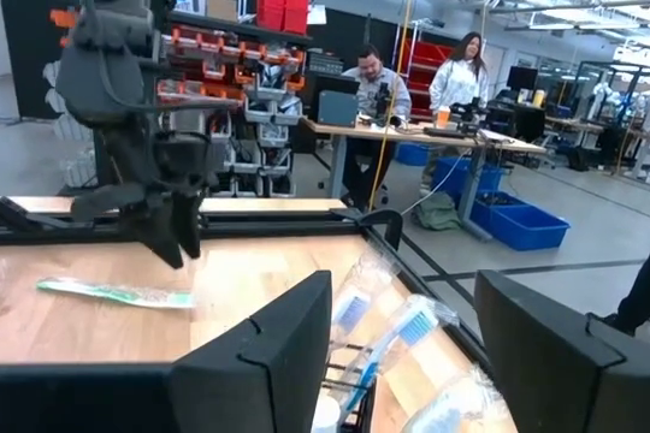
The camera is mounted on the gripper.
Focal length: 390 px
Q: Would lining up on the white cap at <328, 408> mean heading right?
Options: No | Yes
A: No
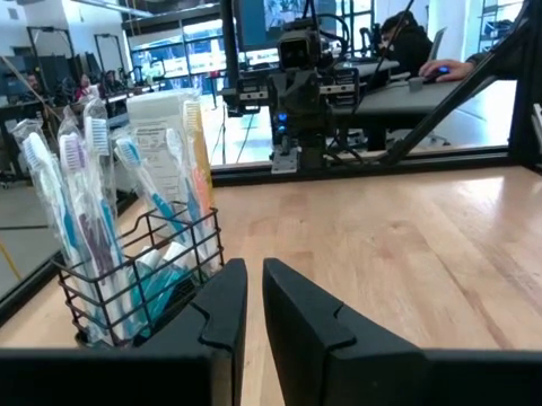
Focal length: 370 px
Q: Would lining up on the basket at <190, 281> mean heading right?
Options: No | Yes
A: No
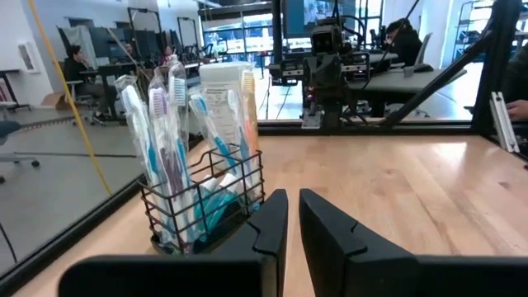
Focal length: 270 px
Q: Would lining up on the basket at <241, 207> mean heading right?
Options: Yes | No
A: No
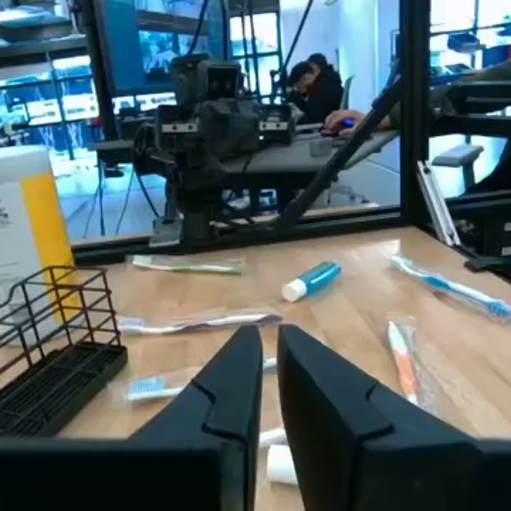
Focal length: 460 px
Q: Would lining up on the white cap at <295, 288> mean heading right?
Options: No | Yes
A: Yes
